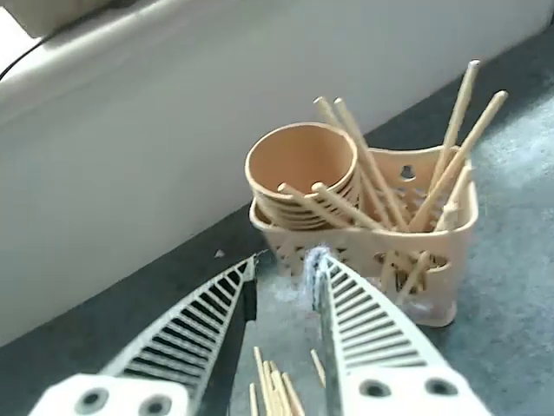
1. Give the depth of the surface at (489, 362) relative to the camera.
That's 32.5 cm.
2. If I drew a straight line from the basket at (433, 260) to the surface at (287, 132), how long would it be?
About 13.6 cm, straight-line.
3. Compute the depth of the surface at (117, 42) in camera coordinates.
Its depth is about 29.1 cm.
4. Which one is farther, camera-wise: the surface at (246, 355) or the basket at (433, 260)?
The more distant is the surface at (246, 355).
5. Does the camera see the surface at (75, 21) at a greater distance than the surface at (362, 120)?
No.
6. Depth to the surface at (287, 132), please.
I'd say 27.9 cm.
7. Looking at this photo, what's the depth of the surface at (372, 342)?
Somewhere near 8.9 cm.
